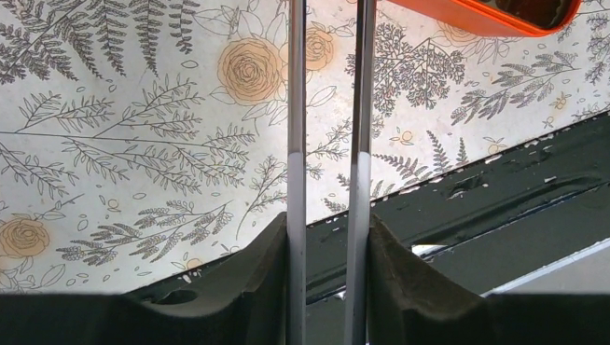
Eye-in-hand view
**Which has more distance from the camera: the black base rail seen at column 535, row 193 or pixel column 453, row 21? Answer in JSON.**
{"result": "black base rail seen at column 535, row 193"}

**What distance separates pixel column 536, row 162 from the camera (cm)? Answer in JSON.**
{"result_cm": 30.8}

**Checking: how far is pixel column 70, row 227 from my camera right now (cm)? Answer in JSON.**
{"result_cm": 26.5}

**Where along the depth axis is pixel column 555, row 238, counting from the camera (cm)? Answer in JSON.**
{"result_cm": 33.2}

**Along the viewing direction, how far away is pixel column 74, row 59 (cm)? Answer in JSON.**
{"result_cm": 23.6}

